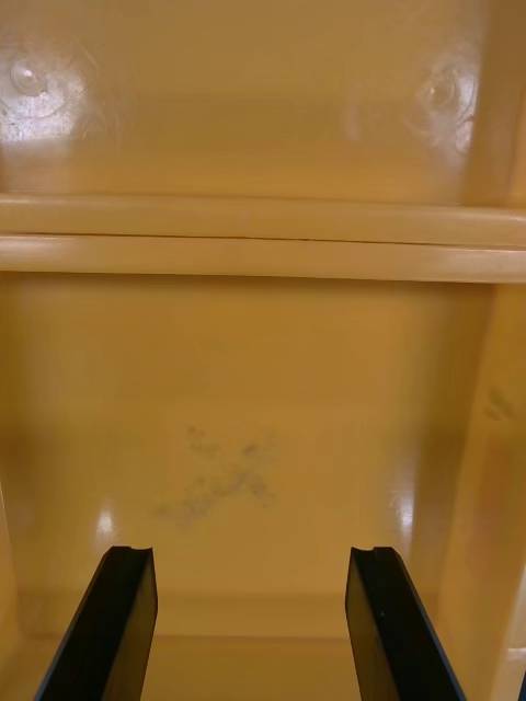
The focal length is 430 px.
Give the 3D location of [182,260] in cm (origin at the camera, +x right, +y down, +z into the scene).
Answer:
(-2.9, -3.7, 17.9)

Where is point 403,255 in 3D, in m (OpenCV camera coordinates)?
(0.063, -0.039, 0.180)

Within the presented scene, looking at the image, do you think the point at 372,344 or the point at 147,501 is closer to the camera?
the point at 372,344

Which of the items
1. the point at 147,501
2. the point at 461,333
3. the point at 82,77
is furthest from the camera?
the point at 147,501

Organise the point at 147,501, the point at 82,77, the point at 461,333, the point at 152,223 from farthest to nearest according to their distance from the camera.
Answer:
the point at 147,501, the point at 461,333, the point at 82,77, the point at 152,223

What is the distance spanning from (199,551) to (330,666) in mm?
126

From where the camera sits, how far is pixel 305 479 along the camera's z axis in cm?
28.0

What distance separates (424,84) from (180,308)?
0.175 metres

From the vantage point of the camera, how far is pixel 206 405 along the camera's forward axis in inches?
10.45

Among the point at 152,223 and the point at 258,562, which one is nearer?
the point at 152,223

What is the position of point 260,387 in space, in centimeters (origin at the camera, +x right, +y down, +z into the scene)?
(0.4, 2.2, 26.3)

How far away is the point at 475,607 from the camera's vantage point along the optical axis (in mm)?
265

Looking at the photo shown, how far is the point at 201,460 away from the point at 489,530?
0.584 feet

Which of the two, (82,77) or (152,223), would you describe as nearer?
(152,223)

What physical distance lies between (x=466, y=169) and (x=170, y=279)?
0.567 ft

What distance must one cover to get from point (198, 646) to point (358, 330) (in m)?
0.255

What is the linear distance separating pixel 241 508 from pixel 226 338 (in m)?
0.116

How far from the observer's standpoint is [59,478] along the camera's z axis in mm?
277

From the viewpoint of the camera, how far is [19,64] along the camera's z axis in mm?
214

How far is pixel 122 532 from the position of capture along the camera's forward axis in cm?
28.9

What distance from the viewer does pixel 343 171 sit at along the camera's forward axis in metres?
0.231

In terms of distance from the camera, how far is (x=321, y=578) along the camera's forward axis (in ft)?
0.991

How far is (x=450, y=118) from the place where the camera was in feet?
0.738
